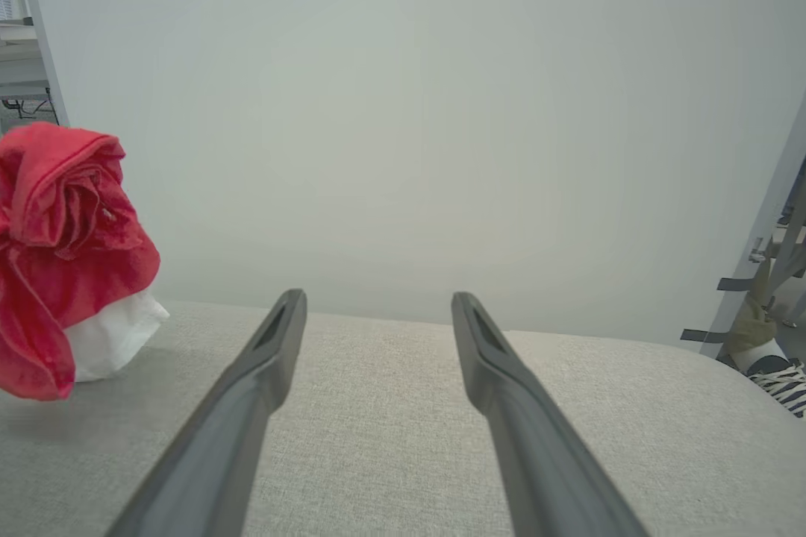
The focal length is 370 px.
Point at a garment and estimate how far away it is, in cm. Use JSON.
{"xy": [39, 254], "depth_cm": 22.9}
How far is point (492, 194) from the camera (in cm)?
56.9
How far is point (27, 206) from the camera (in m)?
0.198
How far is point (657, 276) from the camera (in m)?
0.555
